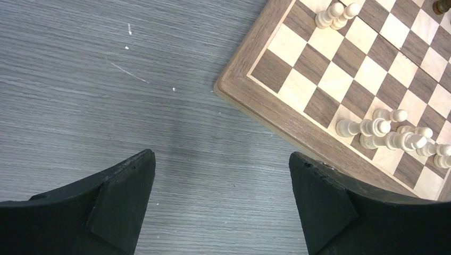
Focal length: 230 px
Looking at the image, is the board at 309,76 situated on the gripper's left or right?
right

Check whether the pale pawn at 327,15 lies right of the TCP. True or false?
true

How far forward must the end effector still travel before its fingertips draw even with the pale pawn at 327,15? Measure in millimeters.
around 132 millimeters

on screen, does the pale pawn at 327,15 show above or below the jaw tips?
above

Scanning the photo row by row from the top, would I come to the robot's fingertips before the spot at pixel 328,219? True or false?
true

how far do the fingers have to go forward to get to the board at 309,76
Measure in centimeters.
around 10 centimeters

